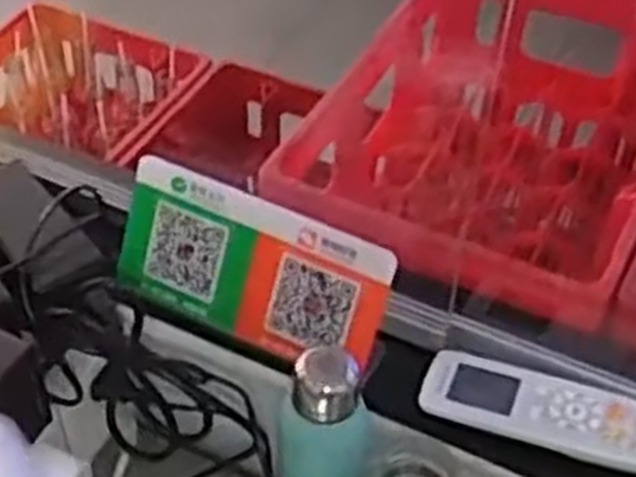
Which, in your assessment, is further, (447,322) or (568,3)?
(568,3)

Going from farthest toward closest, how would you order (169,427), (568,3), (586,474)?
(568,3) > (169,427) > (586,474)

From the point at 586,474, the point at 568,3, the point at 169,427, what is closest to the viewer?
the point at 586,474

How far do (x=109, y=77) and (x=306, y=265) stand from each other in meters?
0.70

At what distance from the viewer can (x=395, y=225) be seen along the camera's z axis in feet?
2.53

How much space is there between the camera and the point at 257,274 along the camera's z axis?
711mm

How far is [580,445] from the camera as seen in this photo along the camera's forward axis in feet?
2.12

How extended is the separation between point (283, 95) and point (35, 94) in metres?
0.33

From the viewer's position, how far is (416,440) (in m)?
0.69

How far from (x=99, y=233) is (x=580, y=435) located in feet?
1.23

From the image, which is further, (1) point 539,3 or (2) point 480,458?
(1) point 539,3

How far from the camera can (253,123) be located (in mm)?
1325

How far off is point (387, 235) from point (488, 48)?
402 millimetres

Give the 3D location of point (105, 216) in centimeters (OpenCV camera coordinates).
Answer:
(-16.2, -1.6, 77.6)

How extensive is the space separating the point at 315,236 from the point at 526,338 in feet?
0.55

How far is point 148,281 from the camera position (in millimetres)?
750

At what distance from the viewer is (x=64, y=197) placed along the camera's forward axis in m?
0.77

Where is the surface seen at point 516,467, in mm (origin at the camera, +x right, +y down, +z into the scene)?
(127, 148, 671)

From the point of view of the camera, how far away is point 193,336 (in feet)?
2.46

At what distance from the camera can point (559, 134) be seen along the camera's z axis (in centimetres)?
108.2

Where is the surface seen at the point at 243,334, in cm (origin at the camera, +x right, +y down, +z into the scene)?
(-5.3, 6.7, 72.5)

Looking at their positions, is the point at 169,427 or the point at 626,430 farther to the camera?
the point at 169,427

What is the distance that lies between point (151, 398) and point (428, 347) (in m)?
0.20
